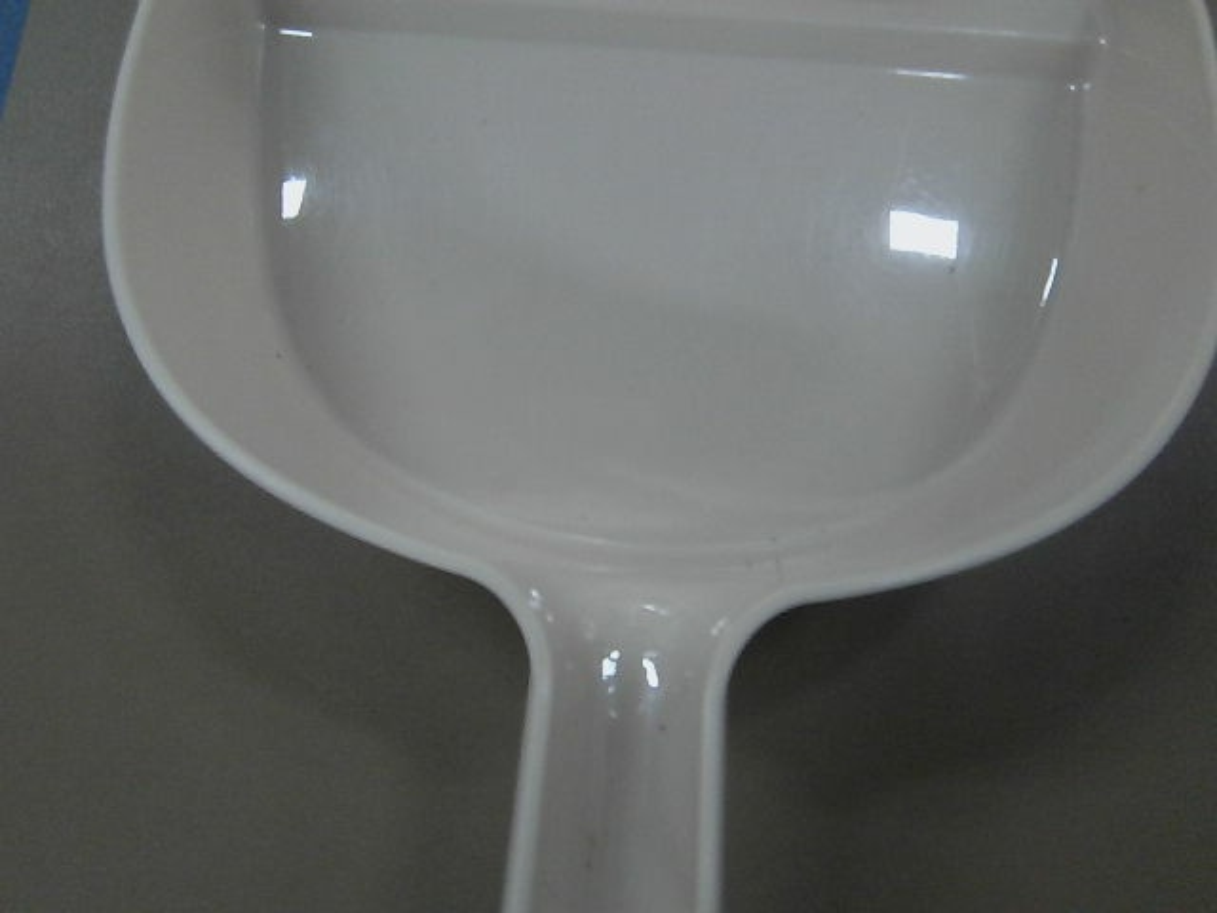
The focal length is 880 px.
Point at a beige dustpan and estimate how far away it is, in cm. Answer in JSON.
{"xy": [685, 343], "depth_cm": 20.9}
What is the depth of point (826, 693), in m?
0.20
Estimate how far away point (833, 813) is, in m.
0.19
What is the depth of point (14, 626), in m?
0.20
